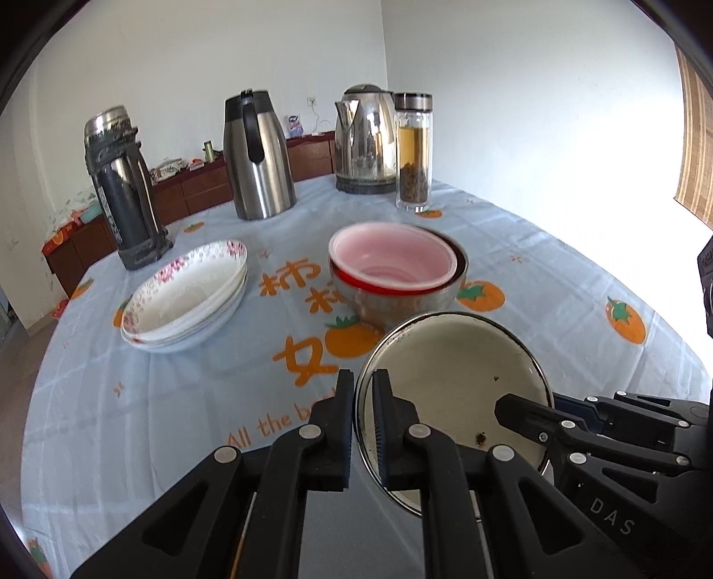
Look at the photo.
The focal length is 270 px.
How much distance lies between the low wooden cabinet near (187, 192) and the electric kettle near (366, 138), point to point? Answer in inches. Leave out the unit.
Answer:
72.4
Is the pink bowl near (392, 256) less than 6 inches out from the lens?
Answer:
no
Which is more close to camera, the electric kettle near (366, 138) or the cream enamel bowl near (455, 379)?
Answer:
cream enamel bowl
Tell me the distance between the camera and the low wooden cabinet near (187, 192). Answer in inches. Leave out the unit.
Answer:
65.4
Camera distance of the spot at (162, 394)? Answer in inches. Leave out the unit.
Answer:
8.1
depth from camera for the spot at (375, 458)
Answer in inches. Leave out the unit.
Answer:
4.2
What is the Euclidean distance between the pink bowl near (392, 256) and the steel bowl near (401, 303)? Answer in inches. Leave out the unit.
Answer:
3.7
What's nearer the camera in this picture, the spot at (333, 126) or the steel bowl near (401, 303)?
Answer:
steel bowl near (401, 303)
